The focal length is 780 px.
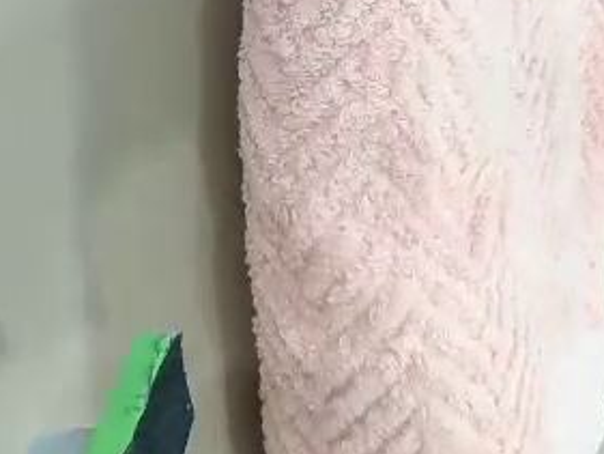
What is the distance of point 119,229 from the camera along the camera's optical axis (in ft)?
0.578

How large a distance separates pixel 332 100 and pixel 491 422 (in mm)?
94

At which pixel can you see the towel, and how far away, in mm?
(439, 222), 177 mm

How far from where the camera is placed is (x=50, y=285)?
6.43 inches

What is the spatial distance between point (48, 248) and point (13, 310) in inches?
0.60

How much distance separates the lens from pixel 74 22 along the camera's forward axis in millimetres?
157

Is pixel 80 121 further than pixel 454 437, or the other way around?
pixel 454 437

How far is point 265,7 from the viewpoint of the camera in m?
0.166

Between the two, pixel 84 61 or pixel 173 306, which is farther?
pixel 173 306

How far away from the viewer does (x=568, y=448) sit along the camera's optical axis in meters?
0.244

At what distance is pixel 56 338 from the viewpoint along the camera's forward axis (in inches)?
6.55

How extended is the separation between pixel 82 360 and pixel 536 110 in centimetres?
13.8

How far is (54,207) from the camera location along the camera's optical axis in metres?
0.161

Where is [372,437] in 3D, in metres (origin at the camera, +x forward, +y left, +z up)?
(0.183, -0.016, -0.051)

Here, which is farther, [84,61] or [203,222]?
[203,222]

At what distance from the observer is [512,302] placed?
0.199m

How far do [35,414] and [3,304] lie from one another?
27 millimetres

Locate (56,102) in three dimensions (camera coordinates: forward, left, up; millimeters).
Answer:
(157, 52, 25)
